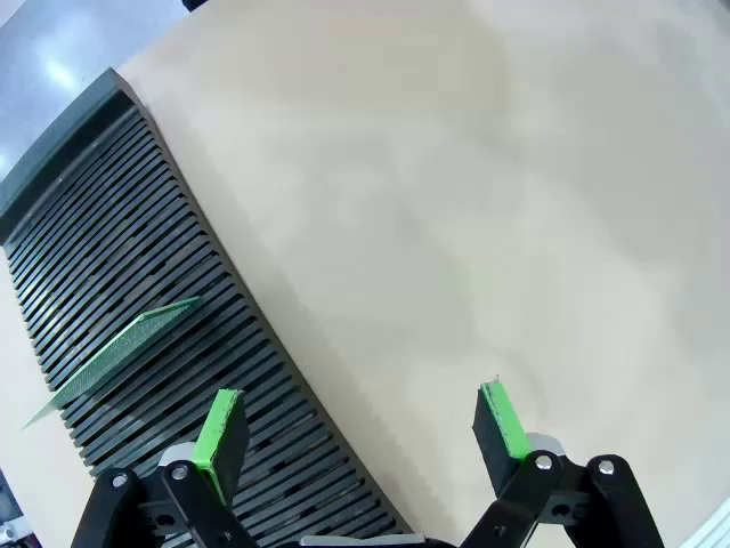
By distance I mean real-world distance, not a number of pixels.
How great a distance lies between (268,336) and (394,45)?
0.728 ft

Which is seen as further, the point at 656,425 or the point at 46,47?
the point at 46,47

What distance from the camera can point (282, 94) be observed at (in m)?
0.273

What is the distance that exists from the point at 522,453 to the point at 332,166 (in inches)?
8.38

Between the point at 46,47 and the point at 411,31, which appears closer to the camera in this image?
the point at 411,31

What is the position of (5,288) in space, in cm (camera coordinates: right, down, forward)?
(-33.2, 0.8, 27.9)

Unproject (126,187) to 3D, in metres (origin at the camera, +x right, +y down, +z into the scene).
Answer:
(-0.167, -0.065, 0.253)

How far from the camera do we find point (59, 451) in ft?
0.833

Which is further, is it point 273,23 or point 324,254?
point 273,23

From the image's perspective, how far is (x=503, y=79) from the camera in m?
0.259

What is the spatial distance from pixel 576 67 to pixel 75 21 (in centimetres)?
238.0

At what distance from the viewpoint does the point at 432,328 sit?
0.800 feet

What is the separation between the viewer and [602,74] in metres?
0.252

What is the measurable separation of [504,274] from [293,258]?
131mm

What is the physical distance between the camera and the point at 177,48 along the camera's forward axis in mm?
292

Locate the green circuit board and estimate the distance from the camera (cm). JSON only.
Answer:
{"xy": [120, 355], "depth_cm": 23.0}

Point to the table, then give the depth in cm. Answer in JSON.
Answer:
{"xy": [479, 171], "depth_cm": 25.3}

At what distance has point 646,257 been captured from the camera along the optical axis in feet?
0.769

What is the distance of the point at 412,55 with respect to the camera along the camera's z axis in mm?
268

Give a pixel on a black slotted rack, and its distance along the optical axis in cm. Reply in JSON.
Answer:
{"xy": [161, 252], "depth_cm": 24.4}
